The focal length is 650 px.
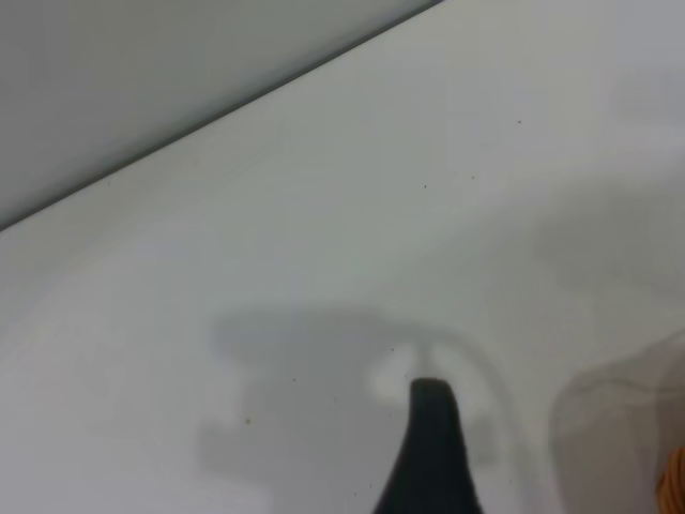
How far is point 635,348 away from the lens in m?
0.39

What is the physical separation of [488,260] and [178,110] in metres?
0.22

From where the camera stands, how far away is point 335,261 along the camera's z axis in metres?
0.40

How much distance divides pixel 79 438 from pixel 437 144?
0.898 feet

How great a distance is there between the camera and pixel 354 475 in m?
0.38

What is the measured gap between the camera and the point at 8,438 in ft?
1.23

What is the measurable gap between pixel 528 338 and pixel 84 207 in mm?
279

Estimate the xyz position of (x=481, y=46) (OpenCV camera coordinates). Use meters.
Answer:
(0.084, -0.140, 0.422)

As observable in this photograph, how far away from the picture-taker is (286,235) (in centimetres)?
39.9

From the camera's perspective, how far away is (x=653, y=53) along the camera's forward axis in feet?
1.38

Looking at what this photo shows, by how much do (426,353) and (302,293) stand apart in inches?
3.23

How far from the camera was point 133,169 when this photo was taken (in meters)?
0.40

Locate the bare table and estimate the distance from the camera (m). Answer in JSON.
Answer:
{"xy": [321, 269], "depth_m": 0.395}

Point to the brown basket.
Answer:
[675,487]

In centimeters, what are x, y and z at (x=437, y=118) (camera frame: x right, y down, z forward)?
(5.5, -9.2, 41.4)

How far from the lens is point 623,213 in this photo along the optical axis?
403 millimetres
